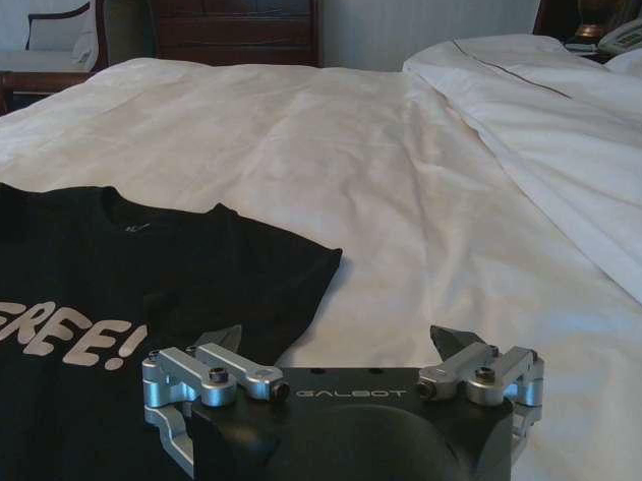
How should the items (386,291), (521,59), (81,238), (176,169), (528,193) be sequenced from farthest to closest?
(521,59)
(176,169)
(528,193)
(81,238)
(386,291)

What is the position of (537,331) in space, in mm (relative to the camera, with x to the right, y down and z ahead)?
(193, 81, 354)

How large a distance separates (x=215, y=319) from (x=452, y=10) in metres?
3.242

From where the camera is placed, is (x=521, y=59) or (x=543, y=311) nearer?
(x=543, y=311)

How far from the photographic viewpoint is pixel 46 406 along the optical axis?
11.50 inches

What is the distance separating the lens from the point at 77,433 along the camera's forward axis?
277 mm

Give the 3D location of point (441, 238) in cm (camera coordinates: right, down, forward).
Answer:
(14.3, -0.2, 47.4)

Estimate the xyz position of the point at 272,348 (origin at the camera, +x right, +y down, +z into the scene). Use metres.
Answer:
(-0.042, 0.093, 0.341)

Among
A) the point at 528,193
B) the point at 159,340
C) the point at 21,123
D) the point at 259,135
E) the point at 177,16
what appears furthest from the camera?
the point at 177,16

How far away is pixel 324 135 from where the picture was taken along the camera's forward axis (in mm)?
722

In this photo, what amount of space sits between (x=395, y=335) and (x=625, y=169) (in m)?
0.326

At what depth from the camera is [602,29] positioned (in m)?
1.775

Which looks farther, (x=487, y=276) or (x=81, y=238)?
(x=81, y=238)

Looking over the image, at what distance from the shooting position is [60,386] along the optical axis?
1.003 ft

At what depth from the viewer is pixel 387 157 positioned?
0.660 meters

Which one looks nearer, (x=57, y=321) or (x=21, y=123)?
(x=57, y=321)

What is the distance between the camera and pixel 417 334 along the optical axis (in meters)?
0.363

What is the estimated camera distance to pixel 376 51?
3.073m

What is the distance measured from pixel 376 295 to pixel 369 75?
1042 mm

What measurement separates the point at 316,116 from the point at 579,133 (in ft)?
1.534

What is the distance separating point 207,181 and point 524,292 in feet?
1.447

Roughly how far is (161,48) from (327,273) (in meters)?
2.915

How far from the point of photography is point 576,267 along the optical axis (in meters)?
0.422
